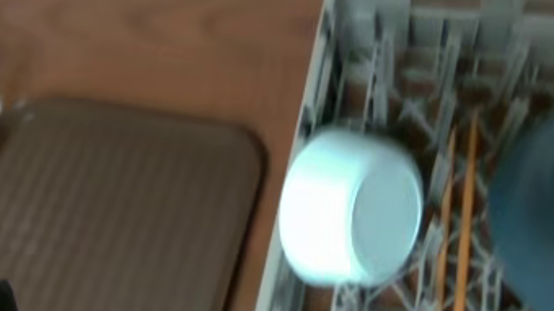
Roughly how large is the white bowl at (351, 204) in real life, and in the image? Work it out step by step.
Actual size: about 10.9 cm
Opposite edges: (350, 129), (350, 284)
Size in pixels = 284 - 129 = 155 px
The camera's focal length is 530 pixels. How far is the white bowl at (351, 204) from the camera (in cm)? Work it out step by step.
Depth = focal length * actual size / size in pixels = 530 * 10.9 / 155 = 37.3 cm
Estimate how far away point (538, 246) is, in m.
0.344
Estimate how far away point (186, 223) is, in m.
0.489
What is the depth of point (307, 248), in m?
0.358
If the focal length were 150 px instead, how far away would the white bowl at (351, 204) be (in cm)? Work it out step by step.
Depth = focal length * actual size / size in pixels = 150 * 10.9 / 155 = 10.5 cm
